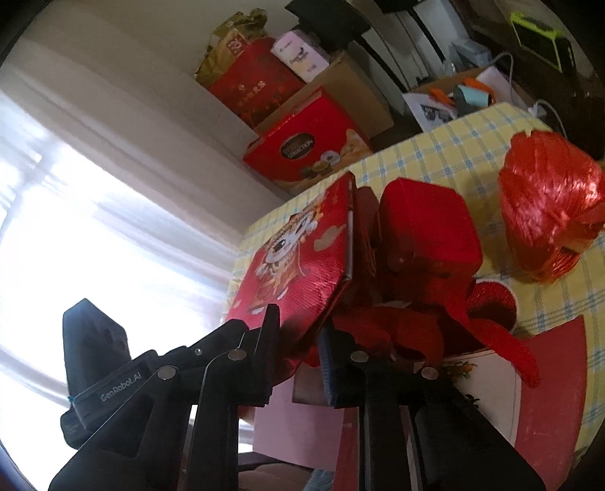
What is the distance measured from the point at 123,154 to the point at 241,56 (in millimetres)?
423

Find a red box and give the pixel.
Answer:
(427, 230)

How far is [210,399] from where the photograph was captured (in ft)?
0.182

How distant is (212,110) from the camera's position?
0.570 m

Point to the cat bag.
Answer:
[299, 264]

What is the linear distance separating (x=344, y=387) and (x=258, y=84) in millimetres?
740

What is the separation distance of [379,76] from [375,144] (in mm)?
356

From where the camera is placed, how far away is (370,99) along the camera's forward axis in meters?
0.559

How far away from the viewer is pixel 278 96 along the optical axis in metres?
0.593

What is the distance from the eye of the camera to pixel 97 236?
1.290ft

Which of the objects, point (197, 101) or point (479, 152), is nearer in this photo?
point (479, 152)

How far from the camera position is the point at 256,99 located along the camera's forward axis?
1.984ft

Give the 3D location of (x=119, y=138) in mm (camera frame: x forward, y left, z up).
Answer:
(358, 389, 244)

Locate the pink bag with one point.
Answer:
(299, 427)

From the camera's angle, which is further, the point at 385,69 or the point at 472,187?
the point at 385,69

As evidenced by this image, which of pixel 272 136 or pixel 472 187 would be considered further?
pixel 272 136

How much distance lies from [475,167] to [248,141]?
62.3cm

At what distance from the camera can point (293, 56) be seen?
50.8cm

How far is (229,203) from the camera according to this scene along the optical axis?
56.3 centimetres

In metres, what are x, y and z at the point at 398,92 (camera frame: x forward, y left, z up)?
(0.715, -0.407, 0.625)
